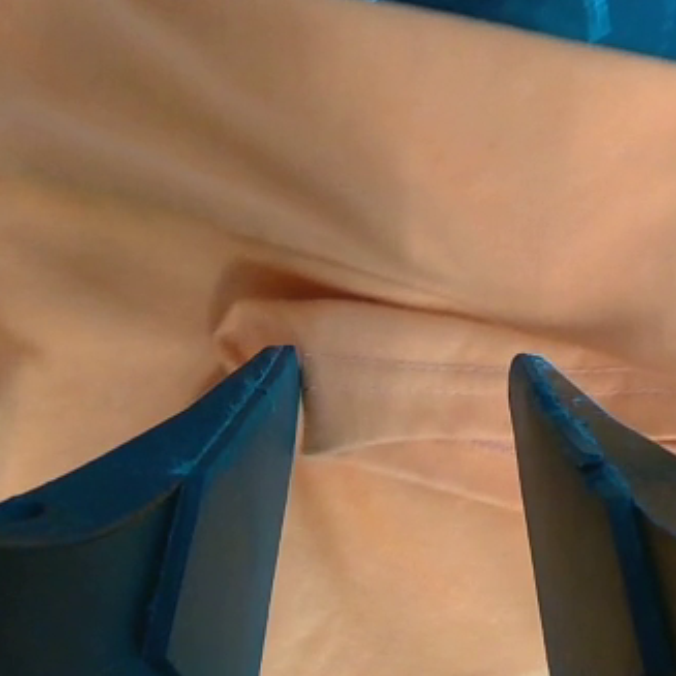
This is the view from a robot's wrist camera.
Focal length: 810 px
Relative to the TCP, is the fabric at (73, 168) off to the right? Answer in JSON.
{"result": false}
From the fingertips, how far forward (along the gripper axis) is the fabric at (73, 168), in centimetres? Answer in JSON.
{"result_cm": 2.0}
